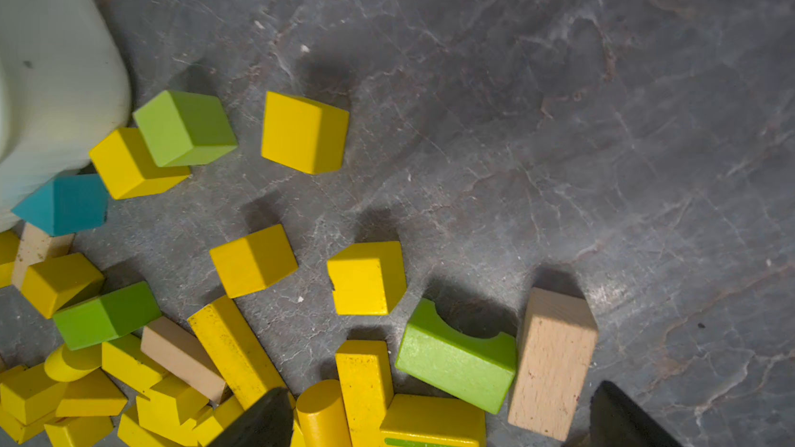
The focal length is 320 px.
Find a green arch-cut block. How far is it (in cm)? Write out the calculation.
Location: (455, 356)
Edges: (405, 331), (513, 379)
Span in pixels = √((513 - 405)² + (379 - 331)²) = 118 px
Actual span ≈ 5.8 cm
Depth = focal length · actual span / span in pixels = 320 · 5.8 / 118 = 15.7 cm
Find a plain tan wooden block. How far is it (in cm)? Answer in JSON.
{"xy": [551, 364], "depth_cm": 14.9}
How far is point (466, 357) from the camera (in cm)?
16.0
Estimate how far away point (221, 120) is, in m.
0.190
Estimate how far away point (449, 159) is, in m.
0.170
